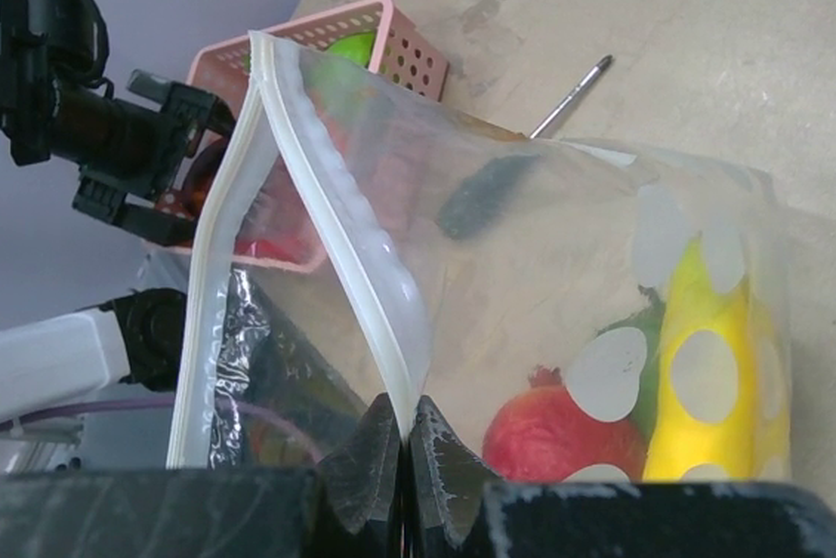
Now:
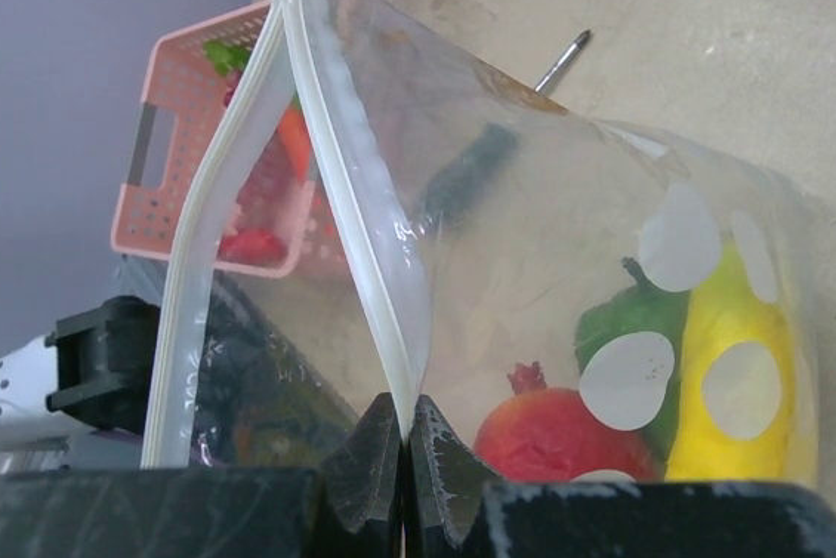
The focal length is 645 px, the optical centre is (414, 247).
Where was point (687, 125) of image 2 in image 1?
[699, 143]
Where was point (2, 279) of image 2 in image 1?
[31, 270]
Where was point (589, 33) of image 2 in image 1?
[611, 58]
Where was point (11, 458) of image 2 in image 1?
[19, 451]
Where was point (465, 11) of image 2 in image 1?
[494, 35]
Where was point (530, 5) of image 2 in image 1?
[556, 31]
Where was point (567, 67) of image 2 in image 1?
[589, 88]
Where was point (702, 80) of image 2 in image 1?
[714, 103]
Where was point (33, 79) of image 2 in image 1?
hidden
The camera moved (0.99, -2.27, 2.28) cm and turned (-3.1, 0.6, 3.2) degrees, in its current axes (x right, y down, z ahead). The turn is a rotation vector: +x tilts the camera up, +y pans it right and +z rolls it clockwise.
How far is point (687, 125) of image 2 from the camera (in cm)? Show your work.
Same point in image 1: (699, 143)
Lens distortion: small
With the camera's turn undone = (699, 143) rotated by (3.1, -0.6, -3.2) degrees = (687, 92)
Shift in y = 92 - 125 = -33 px
Pixels from centre = 92 - 247 = -155 px
Depth = (focal length × move down - pixels from centre × move ahead) / shift = (645 × (-2.27) - (-155) × 2.28) / (-33) = (-1464.15 - (-353.4)) / (-33) = -1110.75 / (-33) = 33.7 cm
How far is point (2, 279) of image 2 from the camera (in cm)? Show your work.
Same point in image 1: (31, 270)
Lens distortion: small
With the camera's turn undone = (31, 270) rotated by (3.1, -0.6, -3.2) degrees = (23, 257)
Shift in y = 257 - 279 = -22 px
Pixels from centre = 257 - 247 = 10 px
Depth = (focal length × move down - pixels from centre × move ahead) / shift = (645 × (-2.27) - 10 × 2.28) / (-22) = (-1464.15 - 22.8) / (-22) = -1486.95 / (-22) = 67.6 cm
